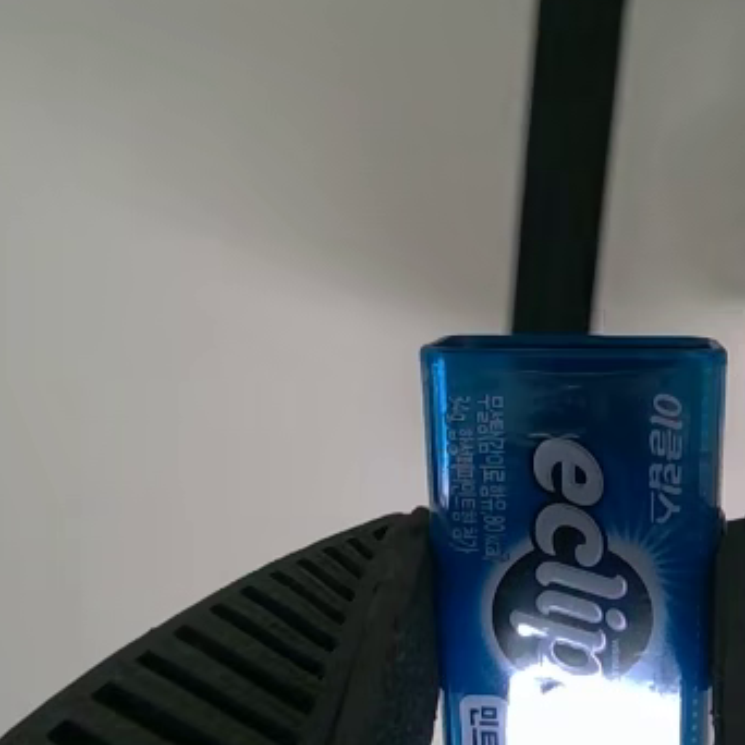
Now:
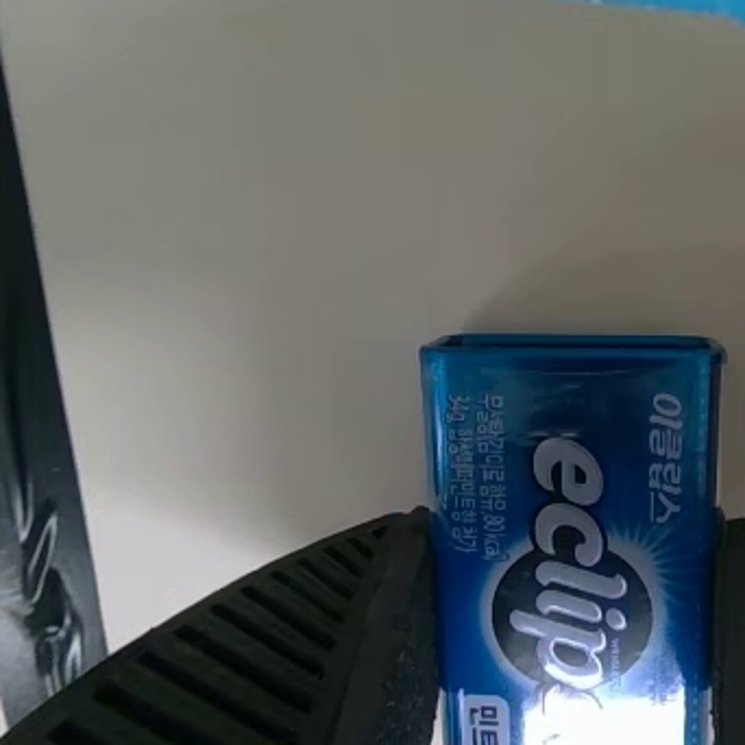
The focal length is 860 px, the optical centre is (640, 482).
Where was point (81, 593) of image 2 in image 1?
hidden
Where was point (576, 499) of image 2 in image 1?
moved
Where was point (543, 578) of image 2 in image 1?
moved
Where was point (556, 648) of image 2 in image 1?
moved
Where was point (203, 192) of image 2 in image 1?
hidden
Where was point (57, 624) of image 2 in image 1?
hidden
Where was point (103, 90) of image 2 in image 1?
hidden
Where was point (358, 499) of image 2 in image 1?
hidden
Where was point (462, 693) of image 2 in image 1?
moved
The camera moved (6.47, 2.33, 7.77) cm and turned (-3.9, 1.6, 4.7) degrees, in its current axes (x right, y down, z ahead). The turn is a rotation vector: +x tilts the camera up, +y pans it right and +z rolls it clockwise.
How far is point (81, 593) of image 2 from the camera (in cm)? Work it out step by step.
Same point in image 1: hidden, so can't triangulate
Depth by eye: about 13.8 cm
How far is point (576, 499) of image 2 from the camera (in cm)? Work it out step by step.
Same point in image 1: it moved, so can't triangulate
Depth by eye: about 10.8 cm
